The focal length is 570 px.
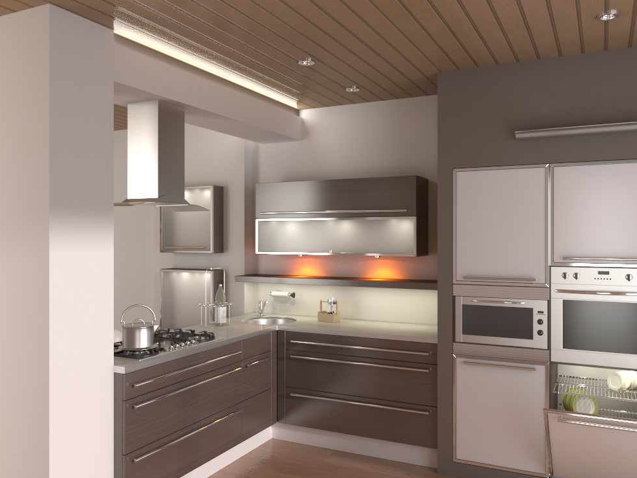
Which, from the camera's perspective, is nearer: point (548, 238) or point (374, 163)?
point (548, 238)

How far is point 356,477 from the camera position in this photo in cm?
382

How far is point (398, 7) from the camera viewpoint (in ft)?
9.06

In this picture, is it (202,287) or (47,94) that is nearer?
(47,94)

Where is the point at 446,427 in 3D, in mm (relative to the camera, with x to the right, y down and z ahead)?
(855, 1259, 3838)

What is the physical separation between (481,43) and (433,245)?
5.52 feet

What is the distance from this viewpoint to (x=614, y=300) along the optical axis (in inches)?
133

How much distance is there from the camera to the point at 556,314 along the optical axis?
3531 mm

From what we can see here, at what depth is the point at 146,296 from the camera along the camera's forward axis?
19.0ft

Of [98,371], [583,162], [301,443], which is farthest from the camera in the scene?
[301,443]

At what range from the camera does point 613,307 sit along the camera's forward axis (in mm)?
3395

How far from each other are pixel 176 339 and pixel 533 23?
2833 millimetres

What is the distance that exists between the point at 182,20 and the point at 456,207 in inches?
80.8

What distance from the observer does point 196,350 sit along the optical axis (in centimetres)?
358

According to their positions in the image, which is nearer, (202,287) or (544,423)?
(544,423)

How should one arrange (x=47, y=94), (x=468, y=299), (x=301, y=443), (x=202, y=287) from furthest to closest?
(x=202, y=287) > (x=301, y=443) > (x=468, y=299) > (x=47, y=94)

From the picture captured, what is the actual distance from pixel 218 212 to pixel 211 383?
72.1 inches

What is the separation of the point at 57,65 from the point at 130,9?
0.44 meters

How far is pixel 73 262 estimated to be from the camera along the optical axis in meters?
2.84

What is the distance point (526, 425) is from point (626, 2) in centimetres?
247

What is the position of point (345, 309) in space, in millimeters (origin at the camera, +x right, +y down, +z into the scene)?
(228, 594, 4817)

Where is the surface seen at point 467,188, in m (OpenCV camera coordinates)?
(0.98, -0.33, 3.78)

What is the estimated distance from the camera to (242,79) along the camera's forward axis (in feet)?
13.3
